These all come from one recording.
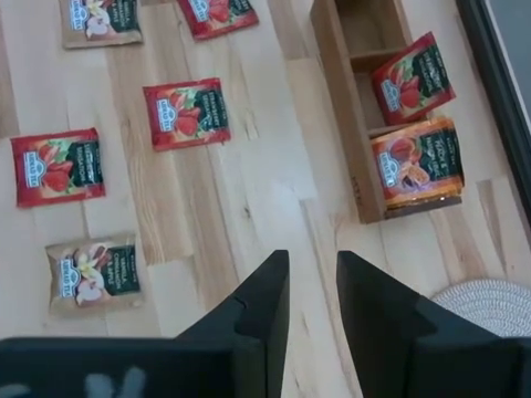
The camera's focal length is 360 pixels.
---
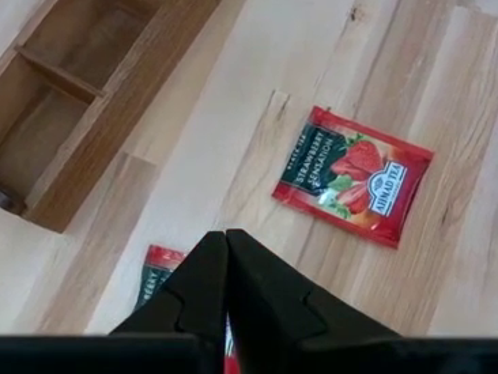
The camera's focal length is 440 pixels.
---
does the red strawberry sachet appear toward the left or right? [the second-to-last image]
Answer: left
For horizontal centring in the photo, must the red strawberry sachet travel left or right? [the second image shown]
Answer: left
